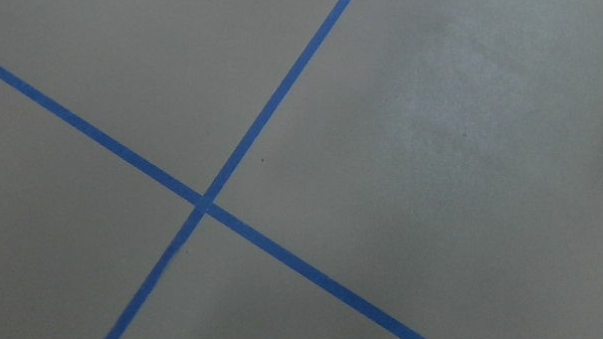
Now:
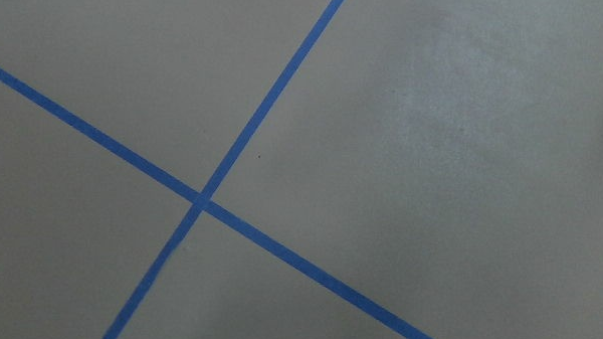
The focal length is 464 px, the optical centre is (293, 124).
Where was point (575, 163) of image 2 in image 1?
[577, 170]
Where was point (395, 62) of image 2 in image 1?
[398, 67]
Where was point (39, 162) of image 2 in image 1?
[42, 163]
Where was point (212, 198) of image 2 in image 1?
[215, 201]
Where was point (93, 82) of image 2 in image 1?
[97, 84]
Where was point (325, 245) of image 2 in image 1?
[326, 249]
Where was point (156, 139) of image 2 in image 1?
[159, 141]
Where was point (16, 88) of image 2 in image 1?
[20, 88]
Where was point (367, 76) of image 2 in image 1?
[370, 81]
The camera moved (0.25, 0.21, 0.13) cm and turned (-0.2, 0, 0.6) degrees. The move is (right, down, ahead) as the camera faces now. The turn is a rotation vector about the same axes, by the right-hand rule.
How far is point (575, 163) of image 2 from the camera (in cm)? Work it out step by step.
Match in image 1: (577, 170)
Lens distortion: small
With the camera's turn undone = (577, 170) rotated by (0.2, 0, -0.6) degrees = (577, 165)
Shift in x = 577 − 575 = 2 px, too small to triangulate
Estimated depth ≈ 39.3 cm
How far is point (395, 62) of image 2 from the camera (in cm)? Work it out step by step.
Match in image 1: (398, 67)
Lens distortion: small
With the camera's turn undone = (398, 67) rotated by (0.2, 0, -0.6) degrees = (397, 64)
Shift in x = 397 − 395 = 2 px, too small to triangulate
Estimated depth ≈ 42.8 cm
